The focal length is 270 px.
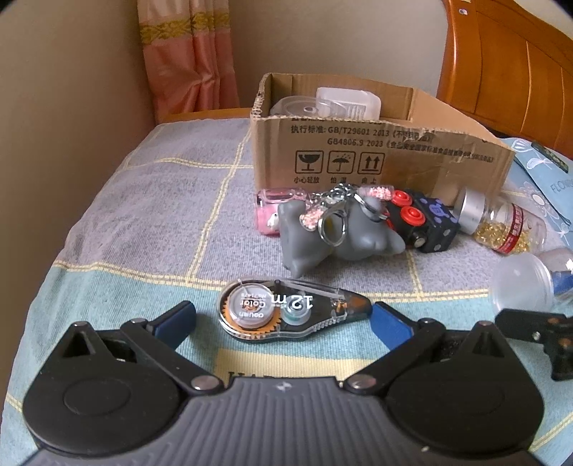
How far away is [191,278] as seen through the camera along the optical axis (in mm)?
168

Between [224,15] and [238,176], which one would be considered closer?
[238,176]

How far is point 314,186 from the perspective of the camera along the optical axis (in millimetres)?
202

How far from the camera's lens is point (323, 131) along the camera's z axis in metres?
0.17

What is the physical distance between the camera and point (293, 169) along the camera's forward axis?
19.0 centimetres

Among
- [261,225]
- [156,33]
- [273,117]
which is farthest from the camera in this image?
[156,33]

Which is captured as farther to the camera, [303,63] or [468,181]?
[303,63]

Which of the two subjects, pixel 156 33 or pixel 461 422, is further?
pixel 156 33

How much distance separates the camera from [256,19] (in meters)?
0.67

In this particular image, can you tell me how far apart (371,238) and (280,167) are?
0.09 m

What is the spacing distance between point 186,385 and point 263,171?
15.9 centimetres

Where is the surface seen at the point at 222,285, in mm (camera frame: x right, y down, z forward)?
(-39, 29, 165)

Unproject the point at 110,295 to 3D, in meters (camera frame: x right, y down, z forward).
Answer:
(-0.118, 0.037, 0.152)

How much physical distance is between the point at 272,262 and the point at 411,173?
0.435ft

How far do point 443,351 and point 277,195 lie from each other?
0.497ft

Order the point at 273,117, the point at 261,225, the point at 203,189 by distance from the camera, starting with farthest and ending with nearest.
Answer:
1. the point at 203,189
2. the point at 261,225
3. the point at 273,117

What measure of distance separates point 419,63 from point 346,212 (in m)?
0.95

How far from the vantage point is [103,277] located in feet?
0.53

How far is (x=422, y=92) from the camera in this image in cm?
33.5

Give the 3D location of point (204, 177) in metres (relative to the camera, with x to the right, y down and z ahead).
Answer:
(-0.078, -0.062, 0.252)

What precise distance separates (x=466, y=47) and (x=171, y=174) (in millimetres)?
899

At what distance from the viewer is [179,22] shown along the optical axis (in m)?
0.42

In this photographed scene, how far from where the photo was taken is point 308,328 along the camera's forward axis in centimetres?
13.7
